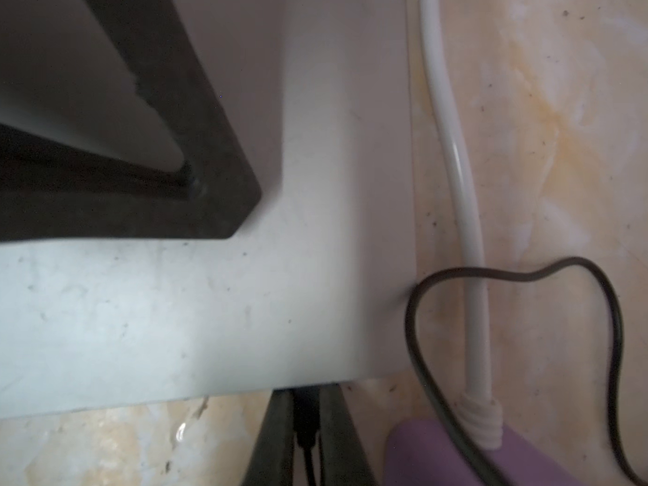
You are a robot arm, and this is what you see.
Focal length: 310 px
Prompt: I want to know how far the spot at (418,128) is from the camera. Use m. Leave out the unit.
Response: 0.112

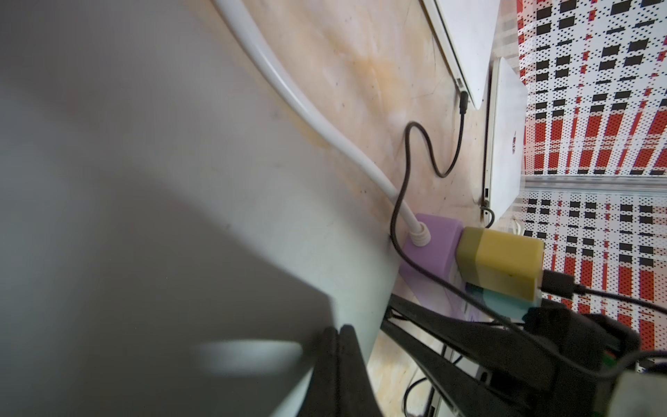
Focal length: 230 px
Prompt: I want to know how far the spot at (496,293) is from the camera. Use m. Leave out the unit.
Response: 0.171

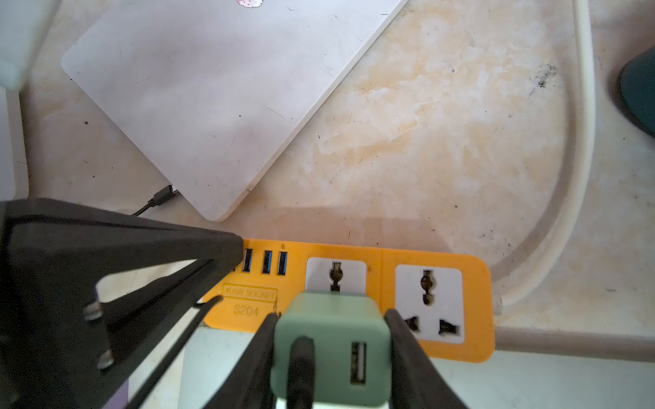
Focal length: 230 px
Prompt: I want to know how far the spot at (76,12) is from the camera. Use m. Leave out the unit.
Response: 0.231

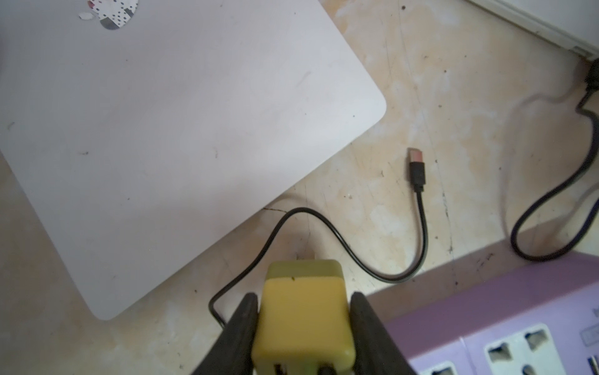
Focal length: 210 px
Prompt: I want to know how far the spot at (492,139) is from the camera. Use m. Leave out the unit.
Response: 0.138

